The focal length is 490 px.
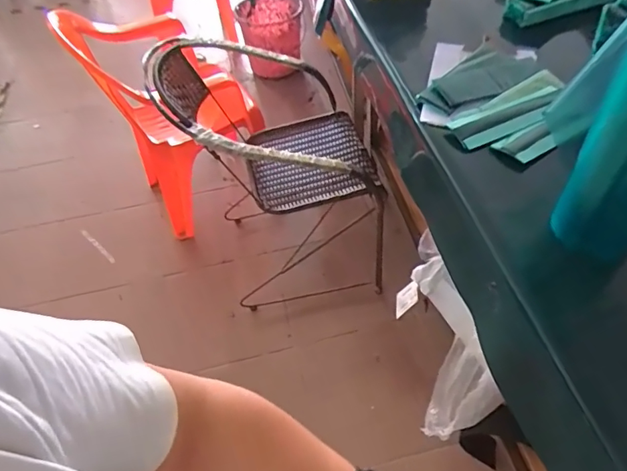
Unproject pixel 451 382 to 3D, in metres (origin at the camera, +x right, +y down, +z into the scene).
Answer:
(0.338, 0.359, 1.205)

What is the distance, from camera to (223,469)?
388mm

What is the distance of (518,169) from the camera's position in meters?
0.903

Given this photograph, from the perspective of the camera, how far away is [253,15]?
253.4cm

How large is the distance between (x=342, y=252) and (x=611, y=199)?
2.937ft

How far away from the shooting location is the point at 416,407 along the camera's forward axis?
1.375m

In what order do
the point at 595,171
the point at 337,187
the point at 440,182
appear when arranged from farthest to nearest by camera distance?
1. the point at 337,187
2. the point at 440,182
3. the point at 595,171

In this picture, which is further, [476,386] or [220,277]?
[220,277]

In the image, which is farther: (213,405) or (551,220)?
(551,220)

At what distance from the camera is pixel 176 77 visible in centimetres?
136.5

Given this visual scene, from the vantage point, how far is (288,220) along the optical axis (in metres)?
1.732

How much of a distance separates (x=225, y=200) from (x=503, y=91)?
1250 millimetres

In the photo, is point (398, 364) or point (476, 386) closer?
point (476, 386)

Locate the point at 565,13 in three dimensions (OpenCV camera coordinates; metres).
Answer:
(0.616, -0.542, 1.201)

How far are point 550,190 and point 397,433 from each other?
2.631 feet

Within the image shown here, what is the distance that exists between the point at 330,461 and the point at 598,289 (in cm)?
59.6

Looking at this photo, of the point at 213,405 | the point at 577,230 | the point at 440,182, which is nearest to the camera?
the point at 213,405

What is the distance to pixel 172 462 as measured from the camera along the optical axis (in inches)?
15.13

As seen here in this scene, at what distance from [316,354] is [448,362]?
44.2 cm

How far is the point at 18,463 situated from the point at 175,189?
166.2cm

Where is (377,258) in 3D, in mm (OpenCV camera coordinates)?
(204, 74, 1565)

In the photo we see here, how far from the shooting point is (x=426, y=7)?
1.402 meters

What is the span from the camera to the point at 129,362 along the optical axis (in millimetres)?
342
